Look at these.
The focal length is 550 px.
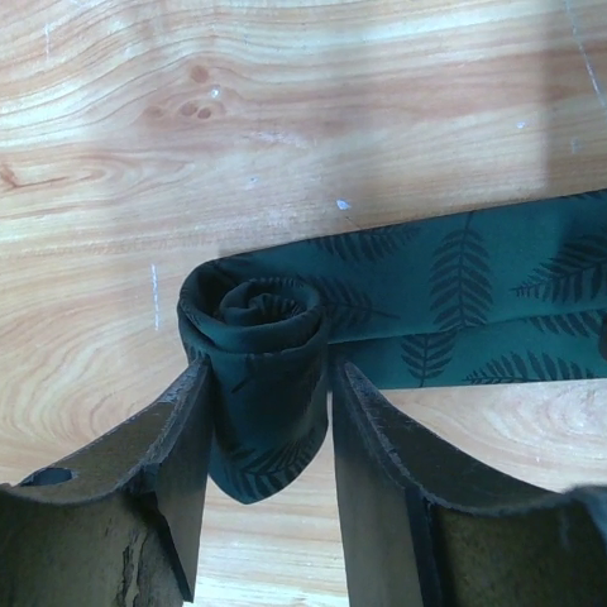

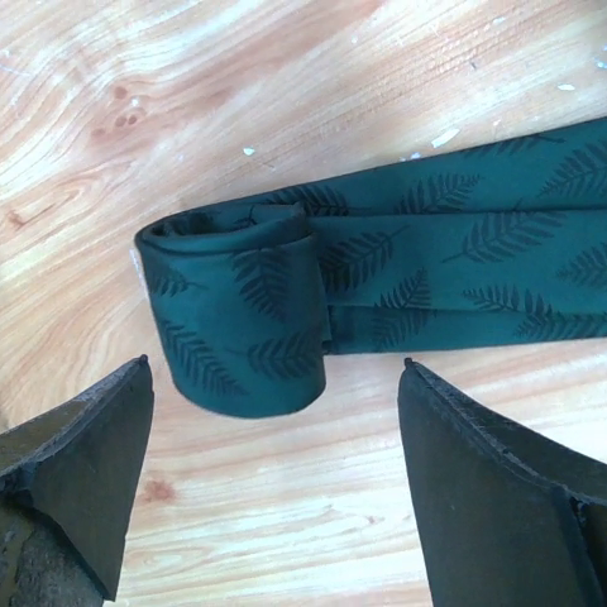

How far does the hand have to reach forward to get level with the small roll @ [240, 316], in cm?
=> roughly 2.1 cm
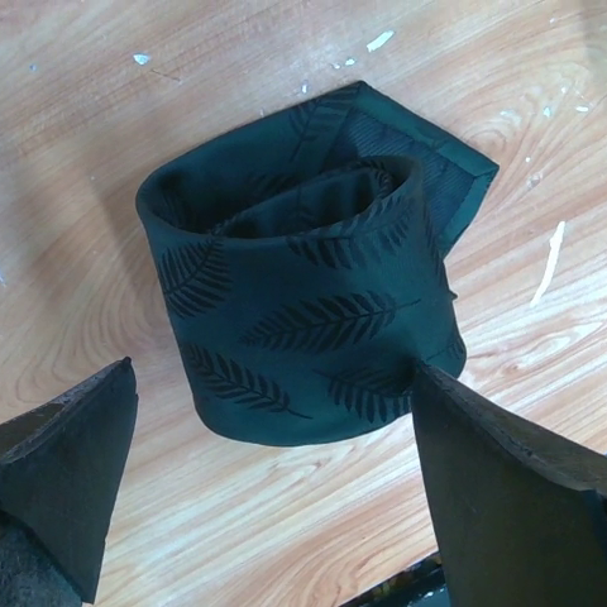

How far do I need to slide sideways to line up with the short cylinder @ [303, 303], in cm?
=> right by 0.7 cm
